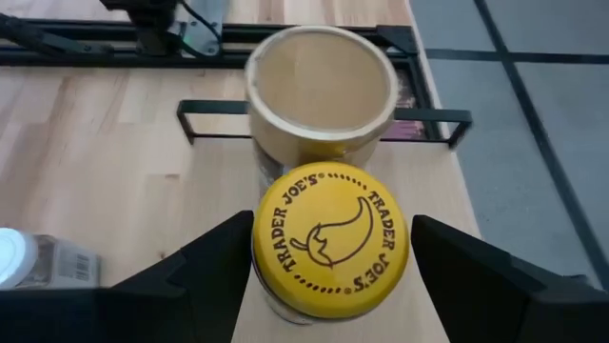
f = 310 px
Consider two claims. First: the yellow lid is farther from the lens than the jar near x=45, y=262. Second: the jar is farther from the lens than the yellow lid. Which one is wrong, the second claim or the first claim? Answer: the first claim
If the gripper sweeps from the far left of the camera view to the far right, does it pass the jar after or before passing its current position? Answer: before
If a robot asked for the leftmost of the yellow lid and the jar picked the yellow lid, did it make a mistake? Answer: yes
